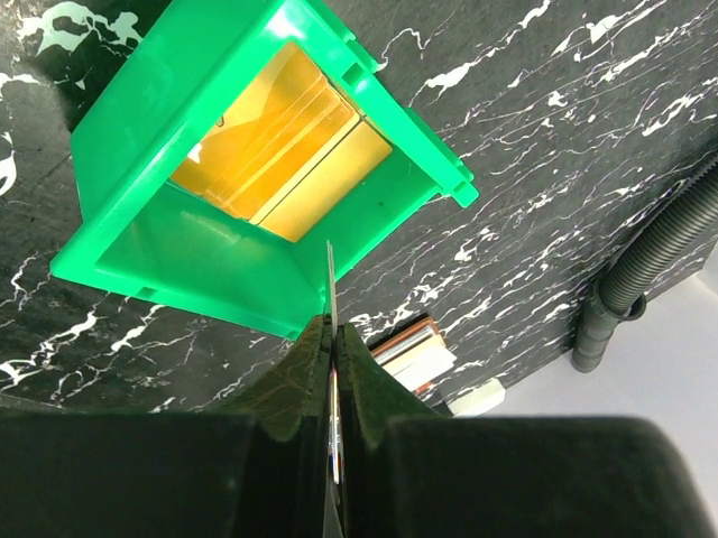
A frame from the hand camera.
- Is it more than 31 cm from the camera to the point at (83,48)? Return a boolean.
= false
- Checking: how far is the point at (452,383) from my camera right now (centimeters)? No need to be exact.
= 71
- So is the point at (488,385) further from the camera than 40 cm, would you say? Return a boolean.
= true
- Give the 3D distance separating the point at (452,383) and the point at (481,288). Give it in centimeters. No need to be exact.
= 25
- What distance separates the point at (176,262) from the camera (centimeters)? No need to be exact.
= 20
